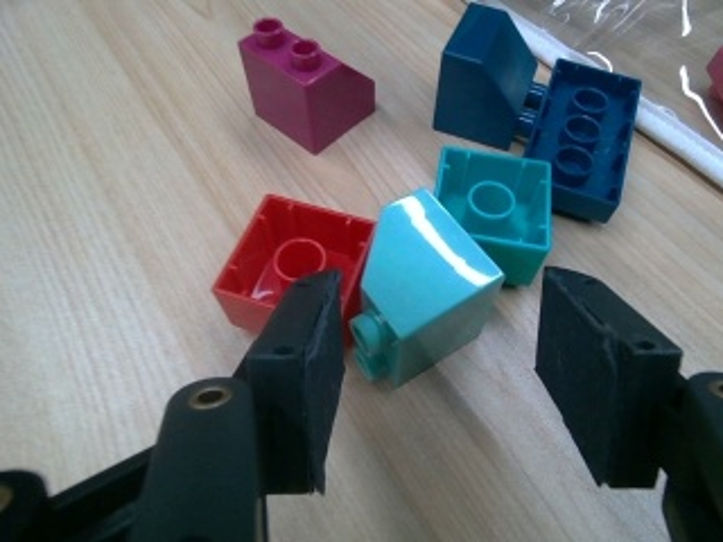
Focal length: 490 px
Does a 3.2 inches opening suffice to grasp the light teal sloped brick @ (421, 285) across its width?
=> Yes
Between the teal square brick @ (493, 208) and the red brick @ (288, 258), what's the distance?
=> I get 2 inches.
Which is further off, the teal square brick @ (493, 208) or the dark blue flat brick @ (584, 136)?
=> Looks like the dark blue flat brick.
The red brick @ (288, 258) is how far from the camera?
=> That's 5 inches.
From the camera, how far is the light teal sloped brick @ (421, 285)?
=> It's roughly 4 inches from the lens.
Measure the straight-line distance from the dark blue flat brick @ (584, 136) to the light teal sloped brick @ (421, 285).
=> Straight line: 4 inches.
